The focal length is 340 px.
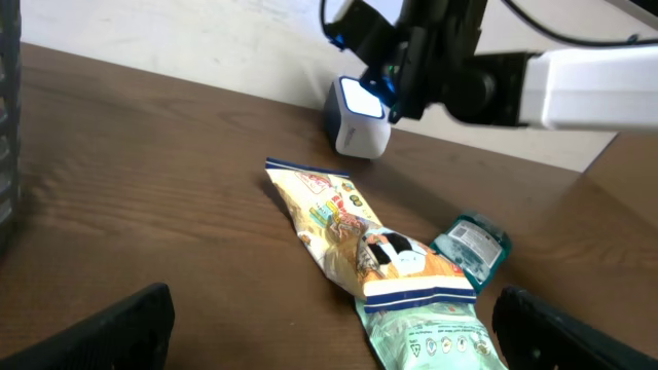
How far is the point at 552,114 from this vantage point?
0.817 feet

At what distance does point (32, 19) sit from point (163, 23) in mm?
162

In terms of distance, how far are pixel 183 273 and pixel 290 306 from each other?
9.0 centimetres

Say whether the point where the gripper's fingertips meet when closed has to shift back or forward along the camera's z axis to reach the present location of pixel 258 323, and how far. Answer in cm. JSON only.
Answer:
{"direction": "forward", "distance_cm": 16.0}

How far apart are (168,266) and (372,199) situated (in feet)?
0.874

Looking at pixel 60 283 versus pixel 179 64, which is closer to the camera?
pixel 60 283

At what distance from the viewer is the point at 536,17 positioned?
2.067ft

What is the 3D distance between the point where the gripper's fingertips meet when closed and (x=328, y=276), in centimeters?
22.1

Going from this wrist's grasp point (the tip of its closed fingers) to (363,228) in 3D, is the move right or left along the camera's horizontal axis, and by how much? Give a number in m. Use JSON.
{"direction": "right", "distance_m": 0.030}

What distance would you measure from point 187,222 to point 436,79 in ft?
0.858

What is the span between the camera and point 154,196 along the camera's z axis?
1.043ft

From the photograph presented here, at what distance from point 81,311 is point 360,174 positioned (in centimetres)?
35.8

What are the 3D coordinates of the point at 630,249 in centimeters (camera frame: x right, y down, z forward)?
(57.0, 12.1, 62.9)

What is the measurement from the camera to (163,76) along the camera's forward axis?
51.9 centimetres

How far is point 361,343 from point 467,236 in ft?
0.618

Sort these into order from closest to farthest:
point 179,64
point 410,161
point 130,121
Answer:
point 130,121 < point 179,64 < point 410,161

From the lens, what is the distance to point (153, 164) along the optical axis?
1.156ft

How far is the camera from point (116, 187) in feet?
1.019

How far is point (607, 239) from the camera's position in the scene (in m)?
0.621

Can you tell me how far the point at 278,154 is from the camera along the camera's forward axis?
455mm

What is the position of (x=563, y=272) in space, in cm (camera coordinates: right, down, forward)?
(33.4, 12.5, 47.5)

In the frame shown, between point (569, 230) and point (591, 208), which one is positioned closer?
point (569, 230)

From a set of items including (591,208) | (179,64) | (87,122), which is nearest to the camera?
(87,122)

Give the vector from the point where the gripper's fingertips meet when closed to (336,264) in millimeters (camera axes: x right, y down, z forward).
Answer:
(5, 37, 204)

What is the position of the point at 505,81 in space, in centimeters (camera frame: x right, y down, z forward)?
(13.7, -8.2, 26.1)

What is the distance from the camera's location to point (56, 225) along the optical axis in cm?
25.9

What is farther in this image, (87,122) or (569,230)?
(569,230)
